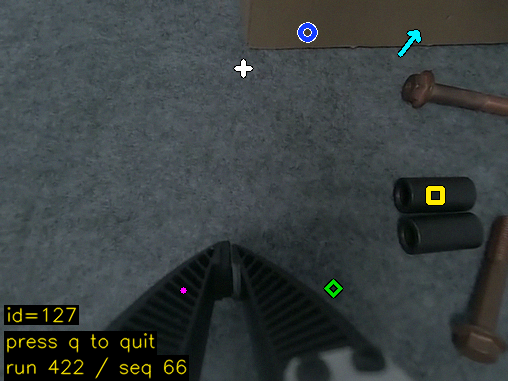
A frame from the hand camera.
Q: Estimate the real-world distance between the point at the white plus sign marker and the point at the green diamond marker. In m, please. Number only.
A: 0.134
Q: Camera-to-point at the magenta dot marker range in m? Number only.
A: 0.102
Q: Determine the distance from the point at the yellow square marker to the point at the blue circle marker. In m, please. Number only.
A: 0.116
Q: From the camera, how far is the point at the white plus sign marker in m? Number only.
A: 0.212
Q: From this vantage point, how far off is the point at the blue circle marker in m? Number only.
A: 0.211
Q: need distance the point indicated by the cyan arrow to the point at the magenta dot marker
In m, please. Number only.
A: 0.210
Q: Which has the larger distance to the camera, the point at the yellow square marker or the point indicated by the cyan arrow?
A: point indicated by the cyan arrow
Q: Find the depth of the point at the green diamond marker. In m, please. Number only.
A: 0.167
